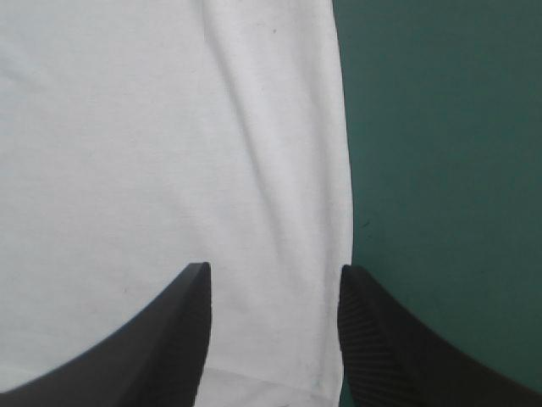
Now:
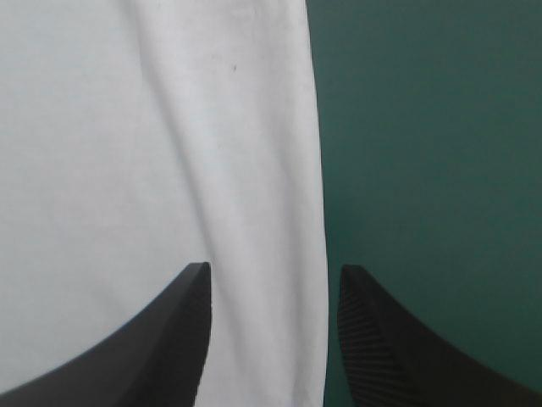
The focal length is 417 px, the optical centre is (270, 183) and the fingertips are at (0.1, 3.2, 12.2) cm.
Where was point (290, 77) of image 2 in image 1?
[317, 32]
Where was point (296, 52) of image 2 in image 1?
[321, 11]
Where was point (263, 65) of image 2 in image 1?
[296, 26]
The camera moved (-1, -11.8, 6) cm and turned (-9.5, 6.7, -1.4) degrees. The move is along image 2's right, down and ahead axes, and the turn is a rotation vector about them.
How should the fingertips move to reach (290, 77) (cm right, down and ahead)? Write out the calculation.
Match in image 1: (317, 32)
Lens distortion: small
With the camera's turn undone = (317, 32) rotated by (9.5, -6.7, 1.4) degrees = (275, -50)
Disparity in y = -50 − 77 = -127 px
Pixels from centre = -50 − 183 = -233 px
Depth = (focal length × move down − pixels from centre × move ahead) ÷ disparity = (417 × (-11.8) − (-233) × 6) ÷ (-127) = (-4920.6 − (-1398)) ÷ (-127) = -3522.6 ÷ (-127) = 27.7 cm
Right of the camera = (x − centre x) × depth ÷ focal length = (290 − 270) × 27.7 ÷ 417 = 1.3 cm
Down from the camera = (y − centre y) × depth ÷ focal length = (77 − 183) × 27.7 ÷ 417 = -7.0 cm
Offset = (right, down, depth) − fingertips = (1.3, -7.0, 27.7) − (0.1, 3.2, 12.2) = (1.2, -10.2, 15.5) cm
Is that point where the fingertips would close? no
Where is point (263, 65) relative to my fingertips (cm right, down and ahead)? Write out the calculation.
Match in image 1: (296, 26)
Lens distortion: small
With the camera's turn undone = (296, 26) rotated by (9.5, -6.7, 1.4) degrees = (252, -59)
Disparity in y = -59 − 65 = -124 px
Pixels from centre = -59 − 183 = -242 px
Depth = (focal length × move down − pixels from centre × move ahead) ÷ disparity = (417 × (-11.8) − (-242) × 6) ÷ (-124) = (-4920.6 − (-1452)) ÷ (-124) = -3468.6 ÷ (-124) = 28.0 cm
Right of the camera = (x − centre x) × depth ÷ focal length = (263 − 270) × 28.0 ÷ 417 = -0.5 cm
Down from the camera = (y − centre y) × depth ÷ focal length = (65 − 183) × 28.0 ÷ 417 = -7.9 cm
Offset = (right, down, depth) − fingertips = (-0.5, -7.9, 28.0) − (0.1, 3.2, 12.2) = (-0.6, -11.1, 15.8) cm
Is that point where the fingertips would close? no
